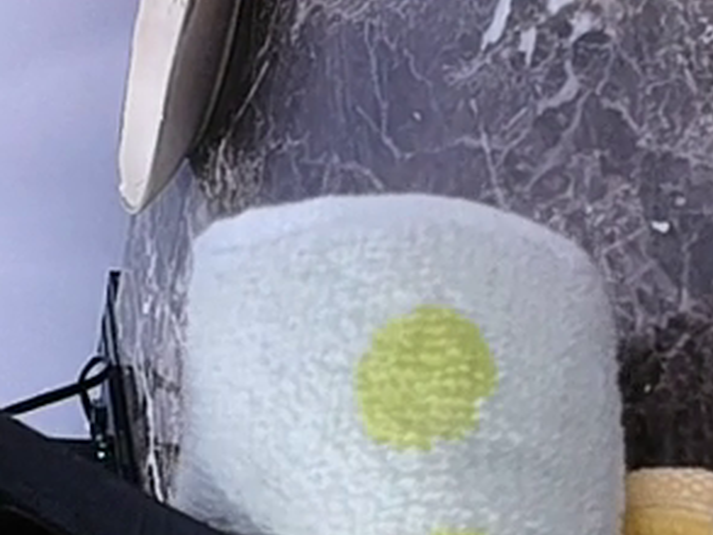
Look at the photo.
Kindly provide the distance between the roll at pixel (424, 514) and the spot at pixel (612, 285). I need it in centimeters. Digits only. 5.9
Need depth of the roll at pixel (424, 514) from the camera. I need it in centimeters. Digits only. 7.8
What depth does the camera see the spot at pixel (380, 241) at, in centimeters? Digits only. 8.9
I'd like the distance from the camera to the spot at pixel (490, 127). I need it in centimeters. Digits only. 16.0
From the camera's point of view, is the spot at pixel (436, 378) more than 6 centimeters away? Yes.
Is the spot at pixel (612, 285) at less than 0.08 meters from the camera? No.
